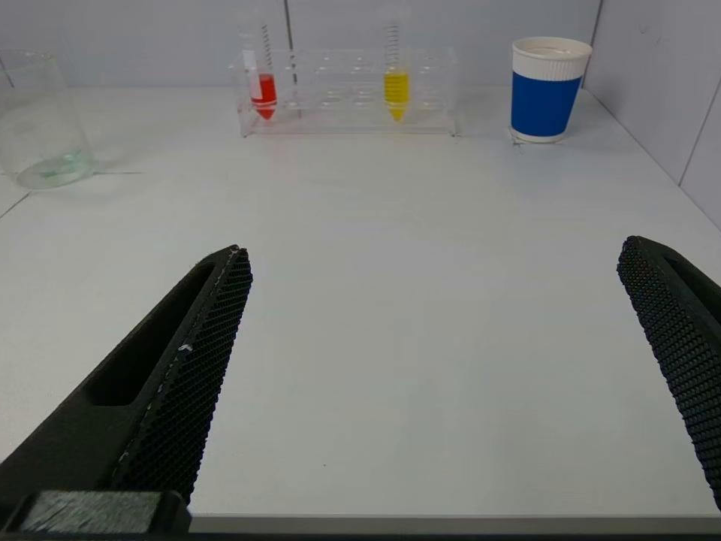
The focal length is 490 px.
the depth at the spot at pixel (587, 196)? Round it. Its depth is about 0.42 m.
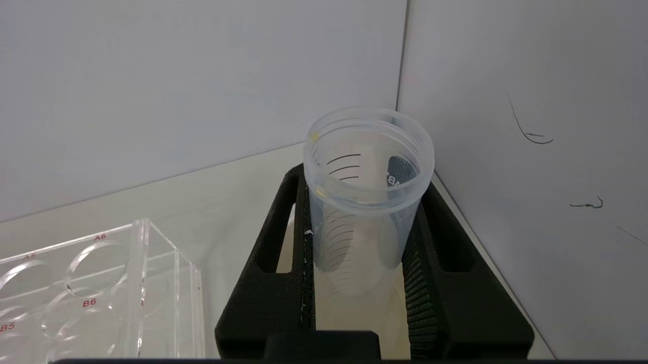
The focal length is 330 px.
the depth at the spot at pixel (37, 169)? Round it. Its depth is about 0.25 m.
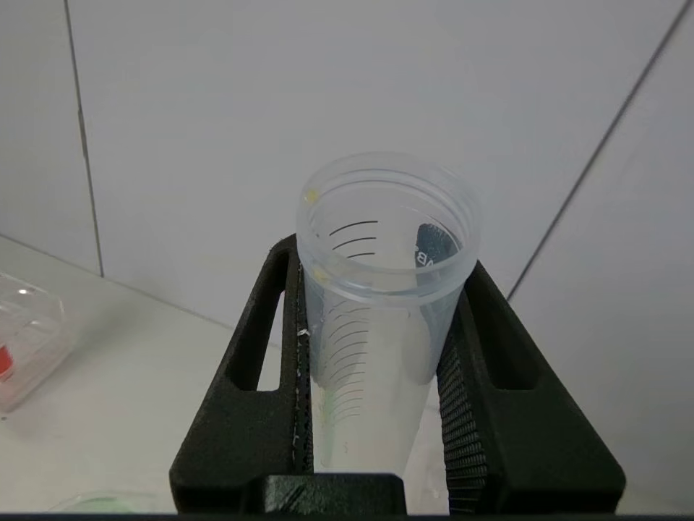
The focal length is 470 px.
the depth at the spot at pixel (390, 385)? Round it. Its depth is about 0.14 m.
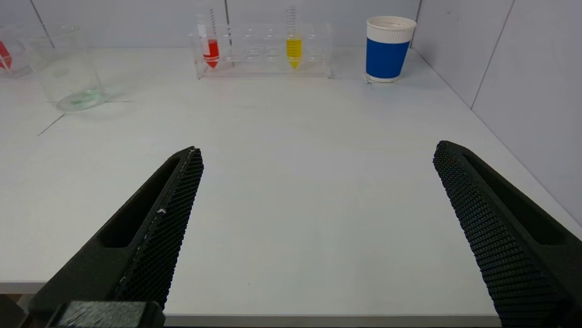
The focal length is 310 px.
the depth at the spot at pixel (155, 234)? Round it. Its depth is about 0.08 m.
